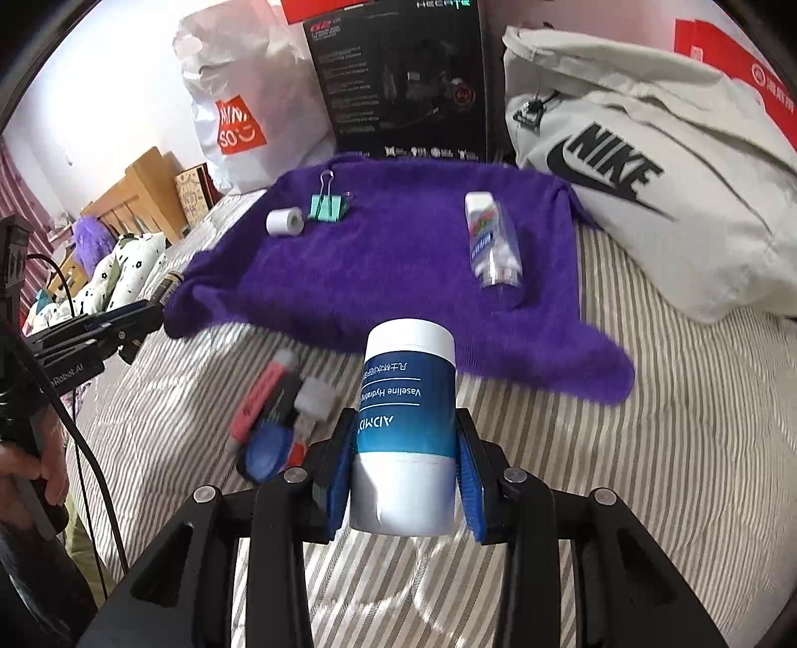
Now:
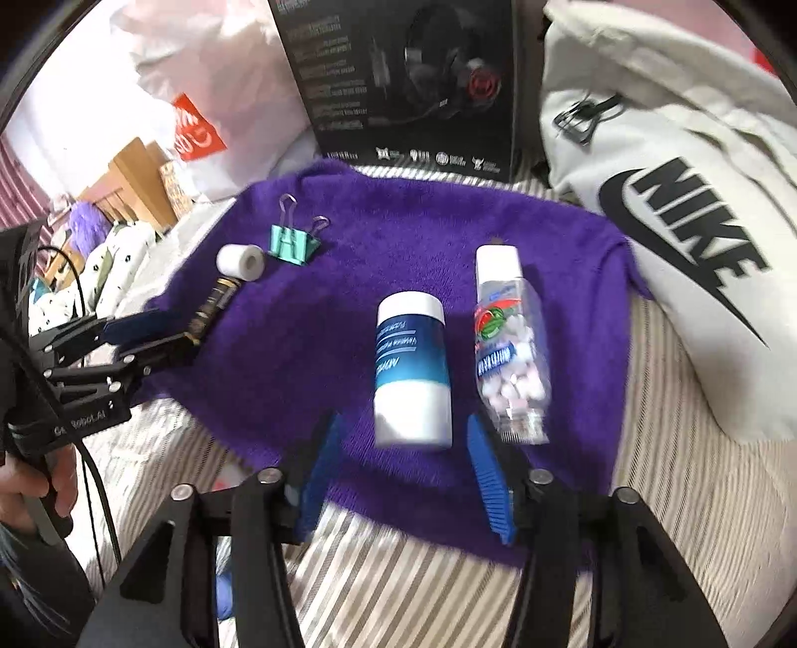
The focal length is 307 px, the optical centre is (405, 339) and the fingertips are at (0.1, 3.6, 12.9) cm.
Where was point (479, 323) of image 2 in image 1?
[472, 232]
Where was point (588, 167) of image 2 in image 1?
[539, 145]
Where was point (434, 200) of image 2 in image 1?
[434, 174]
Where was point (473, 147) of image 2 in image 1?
[458, 142]
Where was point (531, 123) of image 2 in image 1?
[499, 122]
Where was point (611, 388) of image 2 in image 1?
[570, 271]
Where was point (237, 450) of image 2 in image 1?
[290, 336]
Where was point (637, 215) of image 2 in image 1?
[573, 166]
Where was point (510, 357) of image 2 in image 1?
[492, 239]
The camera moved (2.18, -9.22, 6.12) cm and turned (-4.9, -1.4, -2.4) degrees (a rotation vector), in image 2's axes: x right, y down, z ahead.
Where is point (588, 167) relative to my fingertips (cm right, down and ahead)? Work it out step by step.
Match in image 1: (539, 145)
Lens distortion: too large to triangulate
Depth ≈ 16.5 cm
Right of the camera ≈ 13.0 cm
Down from the camera ≈ -12.2 cm
From the fingertips = (right, down, depth) − fingertips = (13.0, -12.2, 16.5) − (0.1, 3.6, 12.9) = (12.9, -15.8, 3.6) cm
Would closing now pinch that exact spot? no
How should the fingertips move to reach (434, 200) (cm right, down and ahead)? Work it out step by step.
Match in image 1: (434, 174)
Lens distortion: too large to triangulate
Depth ≈ 20.7 cm
Right of the camera ≈ 2.1 cm
Down from the camera ≈ -10.2 cm
From the fingertips = (right, down, depth) − fingertips = (2.1, -10.2, 20.7) − (0.1, 3.6, 12.9) = (2.0, -13.8, 7.8) cm
Would closing now pinch that exact spot? no
